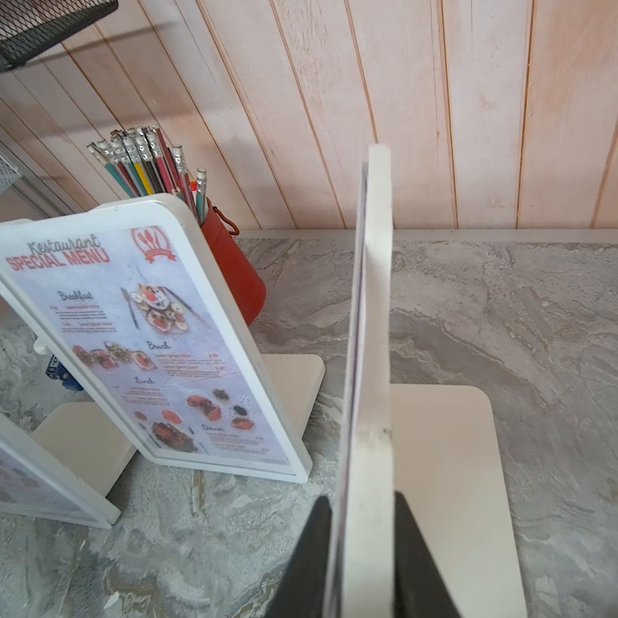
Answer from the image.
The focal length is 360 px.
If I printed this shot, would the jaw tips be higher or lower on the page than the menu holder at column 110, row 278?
Lower.
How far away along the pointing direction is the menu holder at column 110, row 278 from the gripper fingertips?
11.9cm.
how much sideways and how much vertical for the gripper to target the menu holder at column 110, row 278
13.9cm to the left, 1.5cm up.
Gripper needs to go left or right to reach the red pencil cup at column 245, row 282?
Left.
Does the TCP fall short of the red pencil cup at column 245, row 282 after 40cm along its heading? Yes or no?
No.
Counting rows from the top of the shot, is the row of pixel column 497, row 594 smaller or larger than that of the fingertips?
Larger.
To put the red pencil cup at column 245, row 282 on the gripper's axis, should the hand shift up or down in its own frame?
Down.
